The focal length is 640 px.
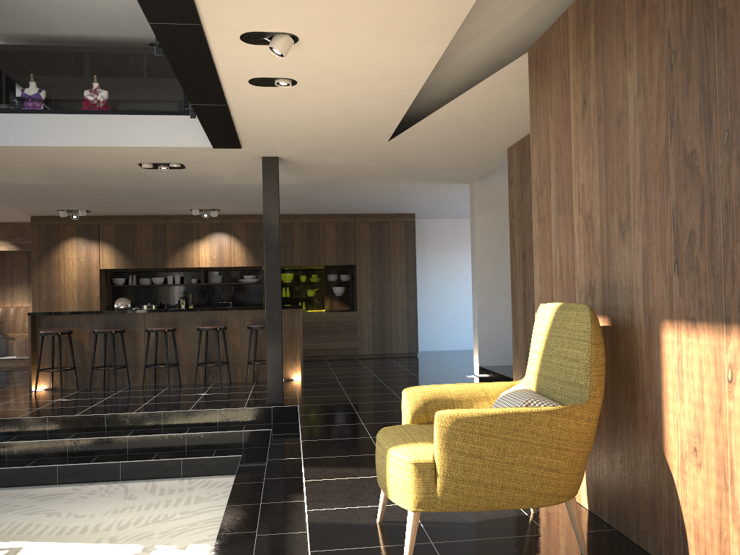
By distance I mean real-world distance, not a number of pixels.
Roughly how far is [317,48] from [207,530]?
3.47 meters

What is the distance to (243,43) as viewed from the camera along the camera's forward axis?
3.87 m

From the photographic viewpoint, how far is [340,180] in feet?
27.9

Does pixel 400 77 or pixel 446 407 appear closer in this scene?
pixel 446 407

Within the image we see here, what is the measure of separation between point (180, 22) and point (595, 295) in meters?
2.66

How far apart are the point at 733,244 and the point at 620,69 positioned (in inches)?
44.4

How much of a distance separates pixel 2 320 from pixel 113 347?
6.38m

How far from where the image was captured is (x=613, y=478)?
3095 millimetres

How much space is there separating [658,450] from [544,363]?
0.62 metres

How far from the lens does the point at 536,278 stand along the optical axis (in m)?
4.00

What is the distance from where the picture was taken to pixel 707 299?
2365mm

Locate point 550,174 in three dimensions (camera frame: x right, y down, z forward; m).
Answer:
(1.06, -0.66, 3.76)

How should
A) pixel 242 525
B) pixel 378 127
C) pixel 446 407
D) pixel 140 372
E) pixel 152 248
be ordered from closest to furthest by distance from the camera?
pixel 446 407 → pixel 242 525 → pixel 378 127 → pixel 140 372 → pixel 152 248

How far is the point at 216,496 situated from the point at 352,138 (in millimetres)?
3532

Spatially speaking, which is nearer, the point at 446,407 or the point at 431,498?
the point at 431,498

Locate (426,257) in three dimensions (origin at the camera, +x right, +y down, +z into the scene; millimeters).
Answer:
(1141, -584, 13054)

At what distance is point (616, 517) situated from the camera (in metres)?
3.08

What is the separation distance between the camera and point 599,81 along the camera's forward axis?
124 inches

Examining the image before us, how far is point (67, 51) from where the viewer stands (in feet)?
85.4

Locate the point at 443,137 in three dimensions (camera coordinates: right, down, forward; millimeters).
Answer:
(723, -1464, 6312)

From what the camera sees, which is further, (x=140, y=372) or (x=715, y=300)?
(x=140, y=372)

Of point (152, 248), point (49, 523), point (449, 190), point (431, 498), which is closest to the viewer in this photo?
point (431, 498)

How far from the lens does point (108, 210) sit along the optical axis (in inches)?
427
